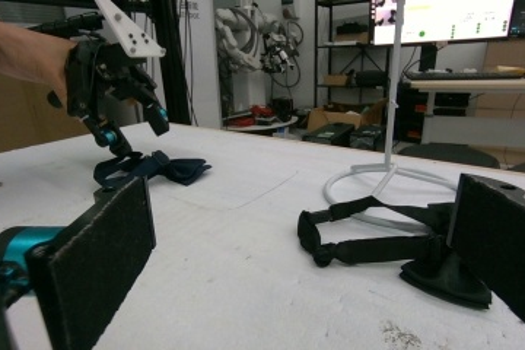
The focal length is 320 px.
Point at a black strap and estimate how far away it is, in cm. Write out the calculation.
Pixel: (115, 171)
Endpoints: (93, 170), (210, 166)
Apparent size = sqrt((210 - 93)^2 + (170 - 166)^2) = 117 px
Actual size ≈ 13.2 cm
Depth = focal length * actual size / apparent size = 320 * 13.2 / 117 = 36.1 cm
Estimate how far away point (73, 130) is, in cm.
183.3
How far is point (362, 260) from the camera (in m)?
0.208
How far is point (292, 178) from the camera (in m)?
0.364
